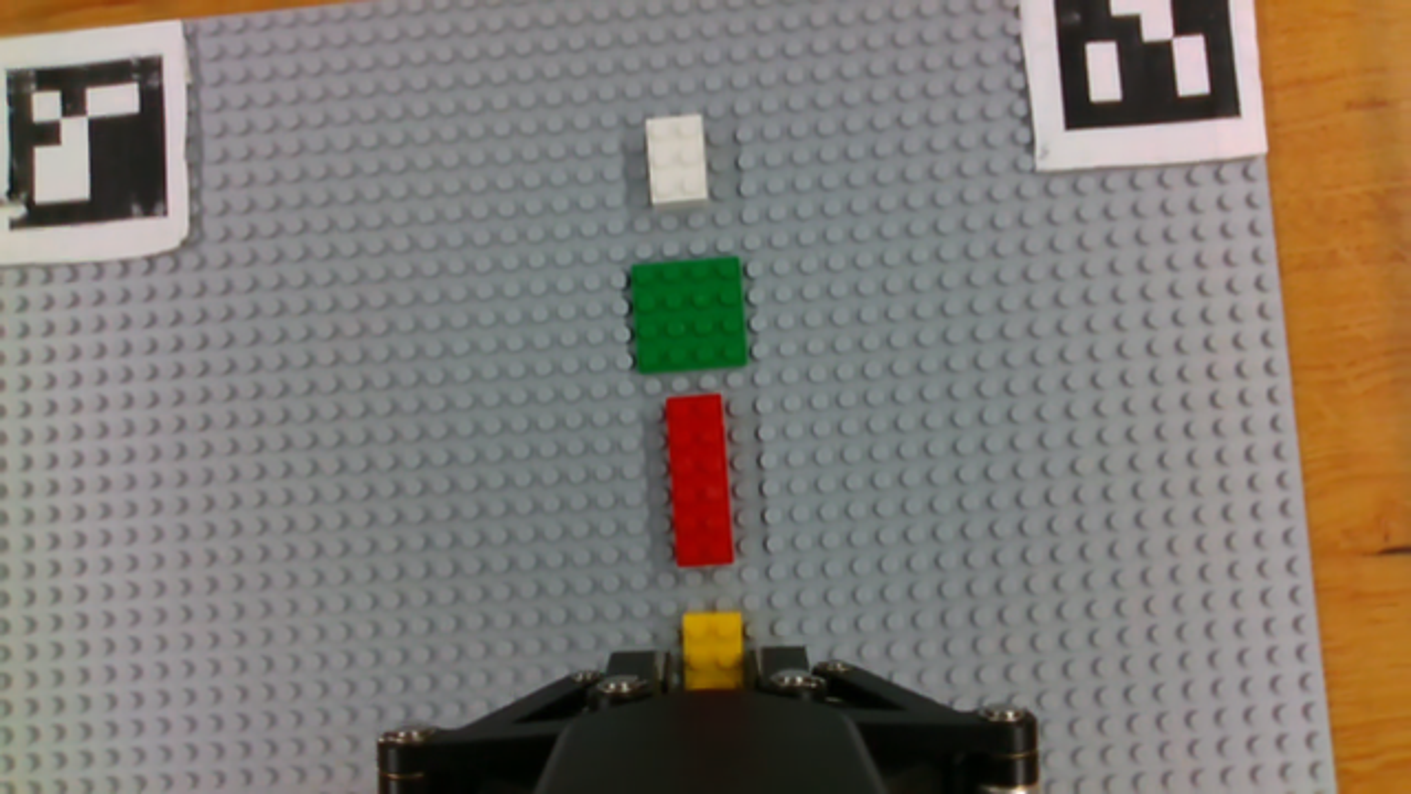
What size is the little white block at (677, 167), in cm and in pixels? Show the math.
Actual size ~ 2.4 cm
Edge pixels: (673, 118), (680, 204)
Size in the image = sqrt((680 - 673)**2 + (204 - 118)**2) = 86 px
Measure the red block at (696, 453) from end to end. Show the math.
Actual size ~ 4.7 cm
Edge pixels: (692, 395), (705, 562)
Size in the image = sqrt((705 - 692)**2 + (562 - 395)**2) = 168 px
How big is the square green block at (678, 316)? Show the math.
Actual size ~ 3.2 cm
Edge pixels: (633, 320), (743, 311)
Size in the image = sqrt((743 - 633)**2 + (320 - 311)**2) = 110 px
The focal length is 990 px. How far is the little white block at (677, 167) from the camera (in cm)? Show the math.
Depth = focal length * actual size / size in the image = 990 * 2.4 / 86 = 27.6 cm
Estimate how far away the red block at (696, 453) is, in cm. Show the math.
Depth = focal length * actual size / size in the image = 990 * 4.7 / 168 = 27.7 cm
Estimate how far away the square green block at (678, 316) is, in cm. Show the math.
Depth = focal length * actual size / size in the image = 990 * 3.2 / 110 = 28.8 cm
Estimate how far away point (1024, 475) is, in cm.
27.9
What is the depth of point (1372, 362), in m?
0.278
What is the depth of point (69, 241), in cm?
29.9
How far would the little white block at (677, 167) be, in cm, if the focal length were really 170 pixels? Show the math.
Depth = focal length * actual size / size in the image = 170 * 2.4 / 86 = 4.7 cm
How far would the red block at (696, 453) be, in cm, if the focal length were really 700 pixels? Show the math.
Depth = focal length * actual size / size in the image = 700 * 4.7 / 168 = 19.6 cm
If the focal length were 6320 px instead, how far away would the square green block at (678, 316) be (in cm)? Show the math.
Depth = focal length * actual size / size in the image = 6320 * 3.2 / 110 = 183.9 cm
